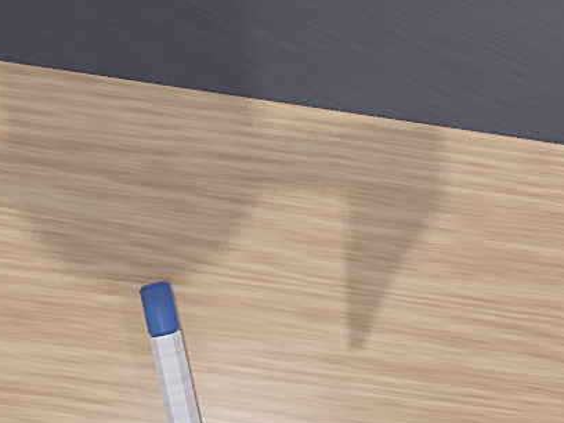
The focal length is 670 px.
**I want to know how far the pencil @ x=183, y=416 is from the camera. In inches, please.**
about 6.8 inches

**Now find how far point x=459, y=313 is from the pencil @ x=183, y=416. In inches, please.**
about 3.1 inches

**Depth estimate for point x=152, y=108, please. In inches, please.**
about 7.1 inches

**Roughly how far is point x=303, y=336 from point x=255, y=277 in the actual scene in inches?**
about 0.8 inches

**What's the depth of point x=148, y=279 in this frame in inches?**
about 7.0 inches

